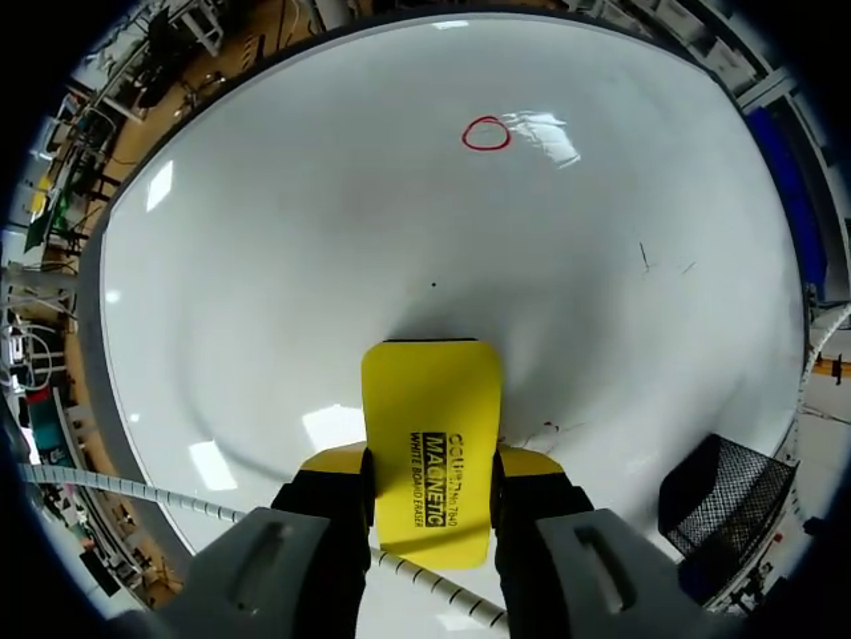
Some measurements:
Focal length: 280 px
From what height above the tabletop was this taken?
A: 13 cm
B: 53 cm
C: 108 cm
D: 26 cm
A

